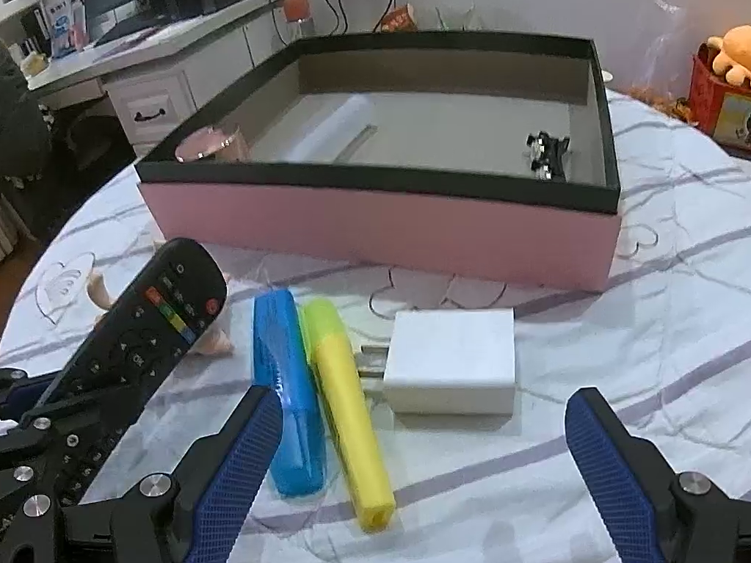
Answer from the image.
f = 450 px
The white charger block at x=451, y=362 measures 5 cm across.
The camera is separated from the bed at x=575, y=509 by 14 cm.
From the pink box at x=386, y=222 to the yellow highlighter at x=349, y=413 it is 10 cm.
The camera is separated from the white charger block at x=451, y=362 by 17 cm.
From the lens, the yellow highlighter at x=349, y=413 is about 16 cm away.
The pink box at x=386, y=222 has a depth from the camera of 22 cm.
